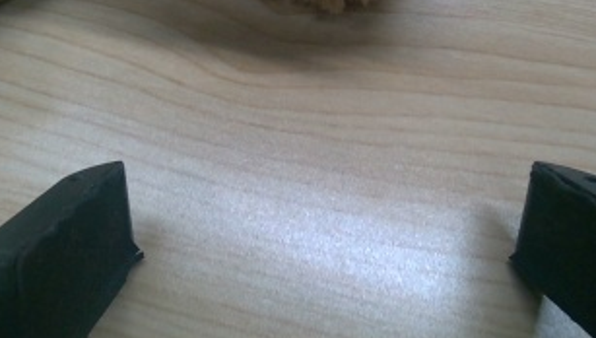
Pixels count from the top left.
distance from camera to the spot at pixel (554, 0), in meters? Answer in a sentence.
The spot at pixel (554, 0) is at a depth of 0.136 m.
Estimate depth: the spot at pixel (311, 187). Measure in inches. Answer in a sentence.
The depth of the spot at pixel (311, 187) is 4.2 in.
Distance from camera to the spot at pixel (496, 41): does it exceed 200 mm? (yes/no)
no
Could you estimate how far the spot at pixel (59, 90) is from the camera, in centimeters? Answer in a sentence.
The depth of the spot at pixel (59, 90) is 11.8 cm.
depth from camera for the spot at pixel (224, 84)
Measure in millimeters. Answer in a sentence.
Seen from the camera, the spot at pixel (224, 84) lies at a depth of 119 mm.
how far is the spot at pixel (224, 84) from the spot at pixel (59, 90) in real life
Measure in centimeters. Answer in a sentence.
Measured in 3D, the distance from the spot at pixel (59, 90) to the spot at pixel (224, 84) is 4.7 cm.
